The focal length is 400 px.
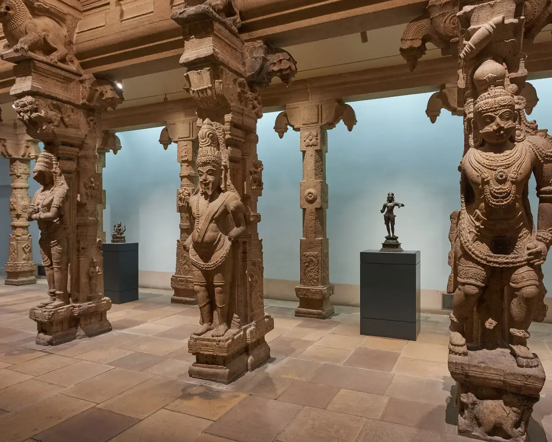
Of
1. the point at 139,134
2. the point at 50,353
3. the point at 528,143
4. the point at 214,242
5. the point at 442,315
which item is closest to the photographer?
the point at 528,143

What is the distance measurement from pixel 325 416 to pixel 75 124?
4724mm

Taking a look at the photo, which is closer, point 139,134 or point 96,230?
point 96,230

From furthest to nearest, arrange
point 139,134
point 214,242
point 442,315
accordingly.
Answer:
point 139,134, point 442,315, point 214,242

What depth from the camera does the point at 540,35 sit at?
5148 millimetres

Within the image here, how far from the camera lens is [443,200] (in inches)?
271

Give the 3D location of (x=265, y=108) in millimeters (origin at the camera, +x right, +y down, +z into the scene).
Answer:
(-204, -2073, 7410)

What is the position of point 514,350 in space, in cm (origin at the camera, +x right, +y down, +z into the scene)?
(167, 91, 281)

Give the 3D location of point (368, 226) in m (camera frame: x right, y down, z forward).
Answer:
(1.74, 0.10, 7.50)

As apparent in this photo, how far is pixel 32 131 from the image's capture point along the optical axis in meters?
5.09

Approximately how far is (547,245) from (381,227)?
4.64 metres

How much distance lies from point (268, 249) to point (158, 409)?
519 cm

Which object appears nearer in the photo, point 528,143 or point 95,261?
point 528,143

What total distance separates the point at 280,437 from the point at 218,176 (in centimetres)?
229

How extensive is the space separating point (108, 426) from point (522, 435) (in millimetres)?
2995

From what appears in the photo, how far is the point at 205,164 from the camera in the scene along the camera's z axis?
3.76m

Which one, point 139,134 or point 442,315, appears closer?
point 442,315

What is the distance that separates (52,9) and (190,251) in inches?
144

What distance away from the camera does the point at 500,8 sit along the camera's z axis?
2791mm

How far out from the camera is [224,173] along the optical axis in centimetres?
395

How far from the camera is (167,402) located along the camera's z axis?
3480 mm

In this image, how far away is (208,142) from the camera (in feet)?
12.5

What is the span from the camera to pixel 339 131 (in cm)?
783
